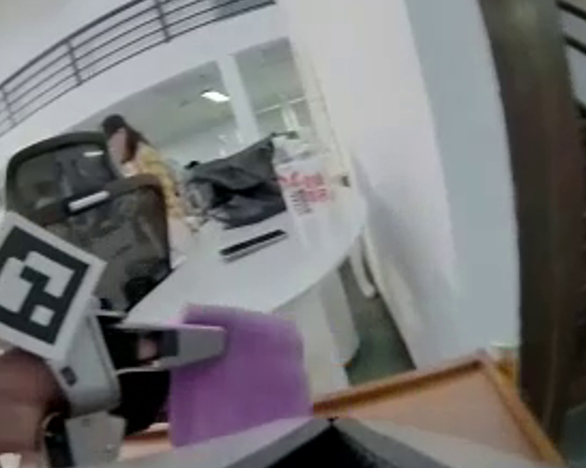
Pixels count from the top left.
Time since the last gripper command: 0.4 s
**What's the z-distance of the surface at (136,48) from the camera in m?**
About 3.8 m.

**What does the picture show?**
A gripper with a black-and-white square marker is next to a purple item, with a white desk, a mesh-backed chair and a person with long dark hair behind it.

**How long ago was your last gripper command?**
My last gripper command was 0.4 s ago.

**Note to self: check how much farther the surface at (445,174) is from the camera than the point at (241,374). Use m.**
Looks like 0.2 m.

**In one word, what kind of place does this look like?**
Office

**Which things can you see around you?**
I can see a purple item, a black mesh chair, a white desk, a dark bag, a white bag with red markings, a person and a railing.

